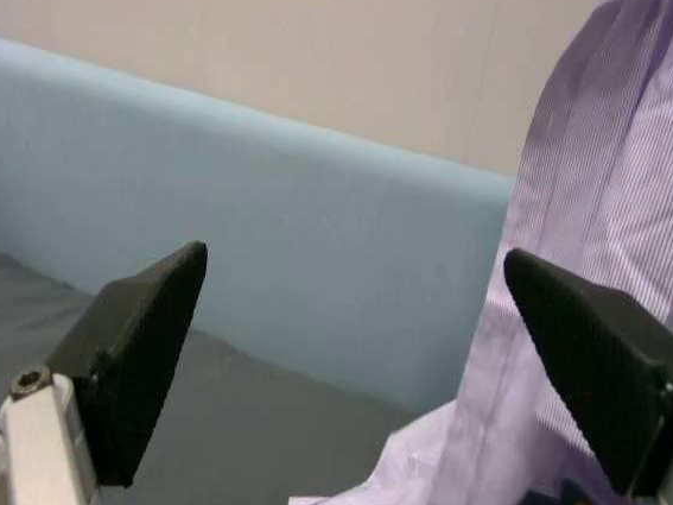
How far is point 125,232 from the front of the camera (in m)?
0.842

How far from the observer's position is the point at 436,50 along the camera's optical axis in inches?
26.88

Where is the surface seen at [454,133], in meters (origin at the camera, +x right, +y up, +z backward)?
(0.210, 0.159, -0.702)

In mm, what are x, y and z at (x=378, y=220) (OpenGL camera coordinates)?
(79, 45, -745)

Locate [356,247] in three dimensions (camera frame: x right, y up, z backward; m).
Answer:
(0.039, 0.006, -0.762)

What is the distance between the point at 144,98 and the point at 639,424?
0.882 metres

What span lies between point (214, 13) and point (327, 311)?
0.492 metres

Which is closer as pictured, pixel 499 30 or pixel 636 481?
pixel 636 481

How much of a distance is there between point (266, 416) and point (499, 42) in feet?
2.000

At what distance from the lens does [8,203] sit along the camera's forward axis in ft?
2.901

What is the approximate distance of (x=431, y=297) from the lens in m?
0.753

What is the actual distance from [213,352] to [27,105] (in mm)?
591

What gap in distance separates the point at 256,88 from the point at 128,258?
41.4cm

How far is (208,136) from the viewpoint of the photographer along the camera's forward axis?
2.535ft

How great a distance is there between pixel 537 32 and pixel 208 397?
70.8 cm

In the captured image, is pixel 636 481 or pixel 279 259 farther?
pixel 279 259

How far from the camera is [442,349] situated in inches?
30.13

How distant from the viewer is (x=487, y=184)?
2.307 ft

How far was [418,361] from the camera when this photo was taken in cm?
77.8

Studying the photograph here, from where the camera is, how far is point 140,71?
2.617 feet
